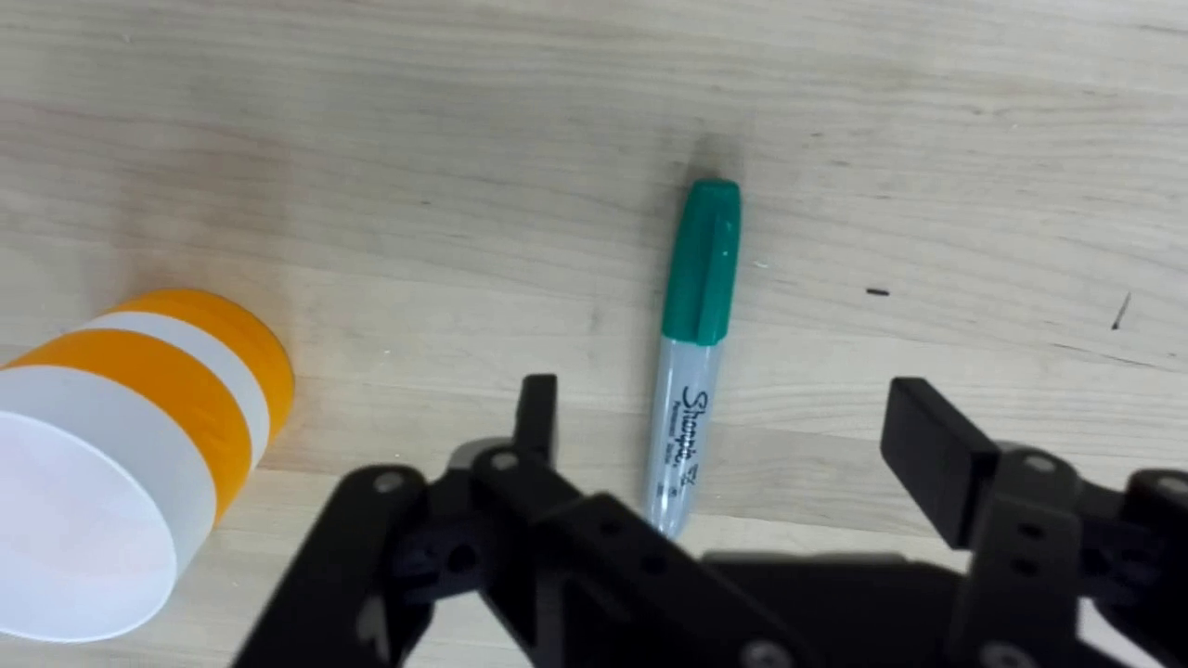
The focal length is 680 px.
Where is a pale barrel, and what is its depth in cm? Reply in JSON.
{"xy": [686, 427], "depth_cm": 24.3}
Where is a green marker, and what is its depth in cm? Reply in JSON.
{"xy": [694, 344], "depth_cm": 22.8}
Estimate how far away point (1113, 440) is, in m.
0.260
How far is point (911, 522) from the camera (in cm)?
27.6
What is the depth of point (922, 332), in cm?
24.1
